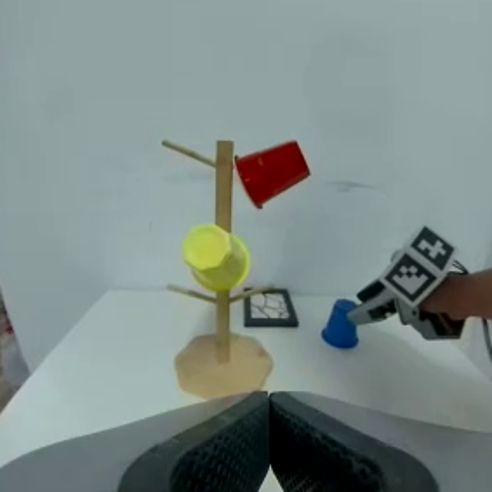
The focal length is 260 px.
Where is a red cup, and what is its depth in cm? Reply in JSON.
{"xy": [268, 171], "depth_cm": 29.1}
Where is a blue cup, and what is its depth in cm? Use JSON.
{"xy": [338, 332], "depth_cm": 47.9}
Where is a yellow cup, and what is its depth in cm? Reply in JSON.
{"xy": [214, 254], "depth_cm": 24.9}
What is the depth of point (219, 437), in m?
0.072
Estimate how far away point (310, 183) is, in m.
0.581
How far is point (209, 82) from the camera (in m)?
0.490
